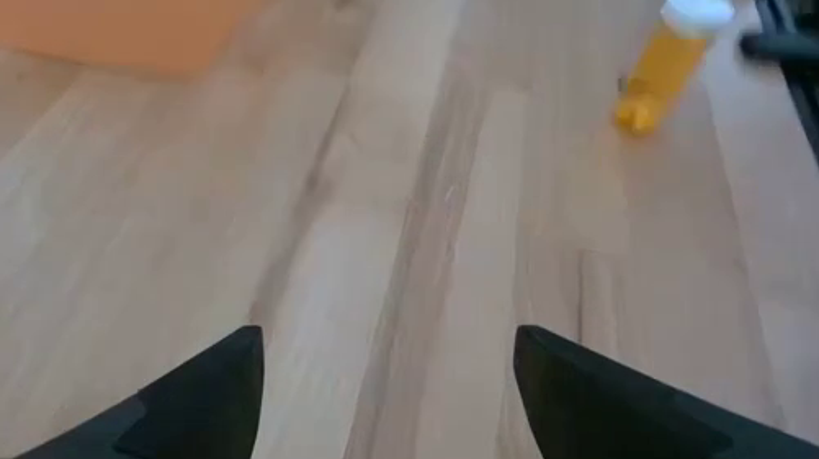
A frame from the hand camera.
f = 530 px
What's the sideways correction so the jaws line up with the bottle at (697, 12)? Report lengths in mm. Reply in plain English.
Lining my fingers up with the bottle at (697, 12) takes a sideways move of 136 millimeters to the right.
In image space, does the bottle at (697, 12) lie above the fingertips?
Yes.
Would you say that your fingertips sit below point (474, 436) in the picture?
No.
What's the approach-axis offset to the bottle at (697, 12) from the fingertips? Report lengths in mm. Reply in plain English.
Only counting the approach direction, the bottle at (697, 12) is forward of the fingertip plane by 143 millimeters.
